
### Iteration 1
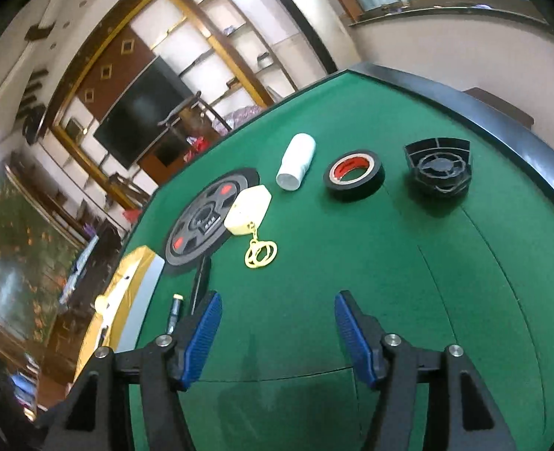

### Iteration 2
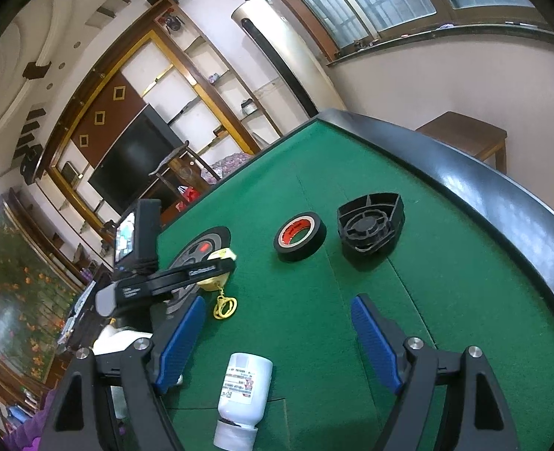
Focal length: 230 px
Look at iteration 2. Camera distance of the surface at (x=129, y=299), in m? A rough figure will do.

0.15 m

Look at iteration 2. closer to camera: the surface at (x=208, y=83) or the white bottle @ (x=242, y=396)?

the white bottle @ (x=242, y=396)

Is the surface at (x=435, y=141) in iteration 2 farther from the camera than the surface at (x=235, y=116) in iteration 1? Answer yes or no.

no

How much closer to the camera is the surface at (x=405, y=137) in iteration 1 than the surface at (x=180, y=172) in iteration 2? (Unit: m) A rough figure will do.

1.34 m

